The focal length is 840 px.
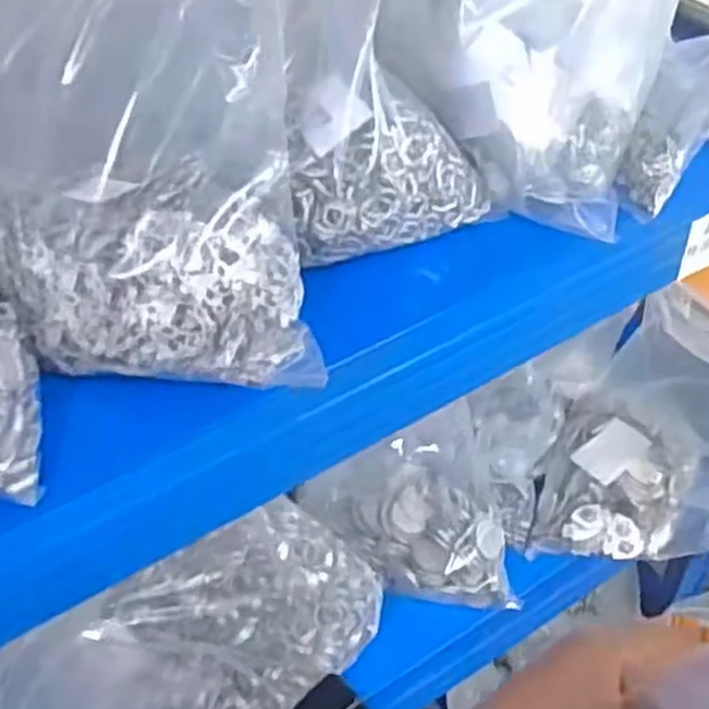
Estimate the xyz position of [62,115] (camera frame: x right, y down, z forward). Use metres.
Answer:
(-0.142, -0.117, 0.443)

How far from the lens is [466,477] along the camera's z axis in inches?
33.56

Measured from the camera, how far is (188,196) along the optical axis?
47.4 cm

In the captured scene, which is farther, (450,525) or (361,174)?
(450,525)

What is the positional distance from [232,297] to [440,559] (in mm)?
478

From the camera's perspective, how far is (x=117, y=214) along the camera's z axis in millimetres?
462

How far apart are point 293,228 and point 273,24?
0.351ft

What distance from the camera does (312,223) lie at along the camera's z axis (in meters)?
0.495

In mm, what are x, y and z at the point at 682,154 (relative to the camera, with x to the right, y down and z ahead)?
(216, -132, 533)

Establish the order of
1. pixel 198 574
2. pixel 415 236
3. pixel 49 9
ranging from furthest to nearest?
pixel 198 574 > pixel 415 236 > pixel 49 9

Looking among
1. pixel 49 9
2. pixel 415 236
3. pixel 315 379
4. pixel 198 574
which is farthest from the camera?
pixel 198 574

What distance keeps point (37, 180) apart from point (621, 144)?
13.60 inches

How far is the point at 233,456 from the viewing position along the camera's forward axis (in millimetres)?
523

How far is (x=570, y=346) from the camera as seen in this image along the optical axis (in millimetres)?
942

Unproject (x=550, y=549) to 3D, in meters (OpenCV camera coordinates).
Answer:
(0.210, 0.209, 0.875)

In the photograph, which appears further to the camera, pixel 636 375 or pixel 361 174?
pixel 636 375

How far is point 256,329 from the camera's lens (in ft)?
1.547

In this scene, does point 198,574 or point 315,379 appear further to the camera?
point 198,574

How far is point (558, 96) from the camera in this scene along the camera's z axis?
1.661 feet

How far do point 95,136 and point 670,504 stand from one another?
704 mm

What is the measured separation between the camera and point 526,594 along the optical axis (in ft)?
2.840

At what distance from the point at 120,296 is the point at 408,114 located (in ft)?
0.652

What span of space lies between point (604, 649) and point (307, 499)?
1.929 ft
